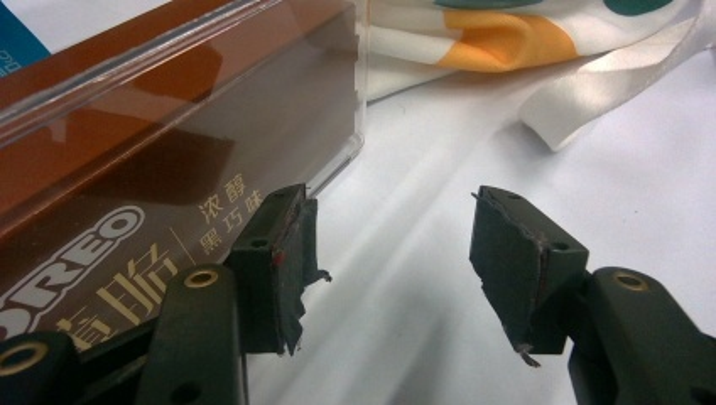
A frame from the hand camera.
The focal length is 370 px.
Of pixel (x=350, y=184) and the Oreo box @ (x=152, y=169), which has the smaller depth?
the Oreo box @ (x=152, y=169)

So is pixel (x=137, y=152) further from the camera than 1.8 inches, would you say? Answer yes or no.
yes

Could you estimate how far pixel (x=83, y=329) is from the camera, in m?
0.083 metres

